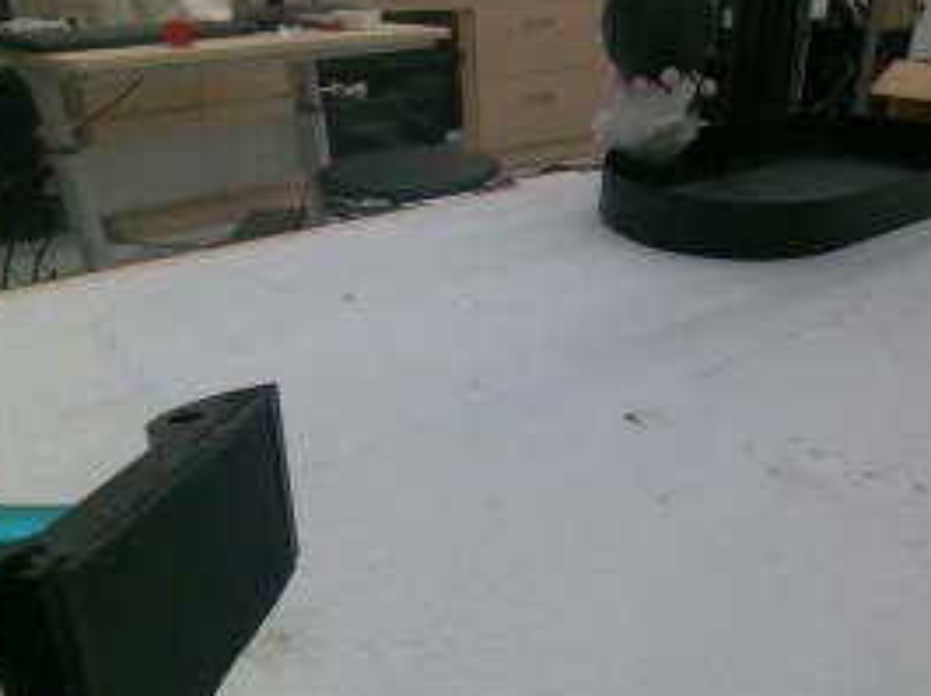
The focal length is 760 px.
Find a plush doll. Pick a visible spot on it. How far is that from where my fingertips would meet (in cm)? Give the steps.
Where the fingertips would meet: at (642, 427), depth ≈ 11.4 cm
Plush doll: at (673, 15), depth ≈ 39.0 cm
Ahead = object depth - fingertip depth = 39.0 - 11.4 = 27.6 cm
Right of the fingertips ≈ 4.0 cm
Down from the fingertips ≈ -19.4 cm
Total distance = sqrt(ahead^2 + right^2 + down^2) = sqrt(27.6^2 + 4.0^2 + (-19.4)^2) = 34.0 cm
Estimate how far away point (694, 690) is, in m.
0.159
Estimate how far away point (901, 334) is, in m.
0.311
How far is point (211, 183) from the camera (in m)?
1.898
